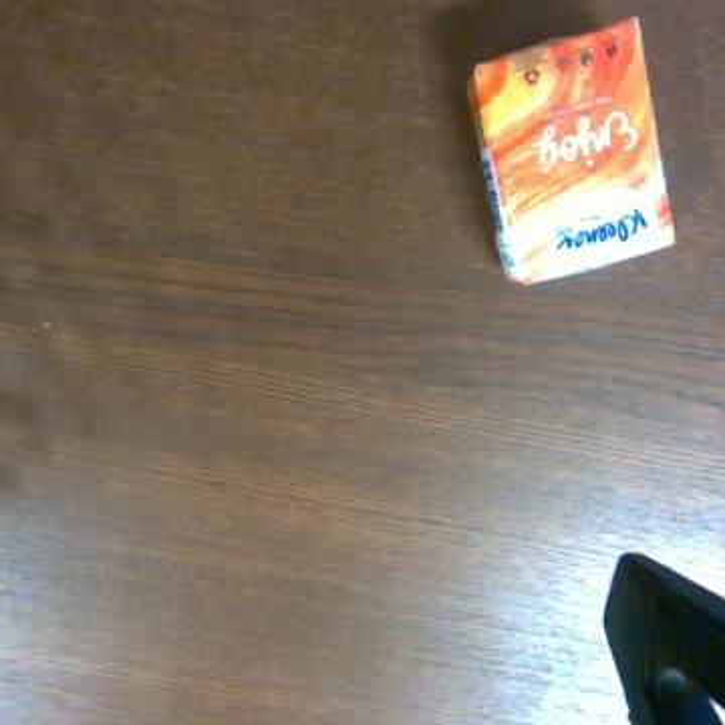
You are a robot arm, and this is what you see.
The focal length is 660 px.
**Question:** open gripper how much for the orange packet in centimeters?
**Answer:** 5.5

**Question:** If I'm looking through this camera, how far away is the orange packet in centimeters?
**Answer:** 21.1

